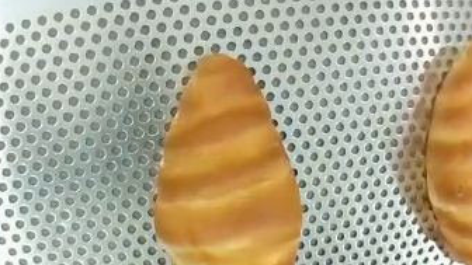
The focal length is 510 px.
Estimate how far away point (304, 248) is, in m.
0.282
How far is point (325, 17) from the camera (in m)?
0.245
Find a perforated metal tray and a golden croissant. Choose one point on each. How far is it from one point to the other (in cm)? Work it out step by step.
Perforated metal tray: pixel (44, 72), depth ≈ 23.1 cm
Golden croissant: pixel (228, 202), depth ≈ 22.0 cm
Difference across the image ≈ 10.8 cm
Depth difference = 23.1 - 22.0 = 1.1 cm
Total distance = sqrt(difference across the image^2 + depth difference^2) = sqrt(10.8^2 + 1.1^2) = 10.9 cm
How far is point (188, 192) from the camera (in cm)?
22.3
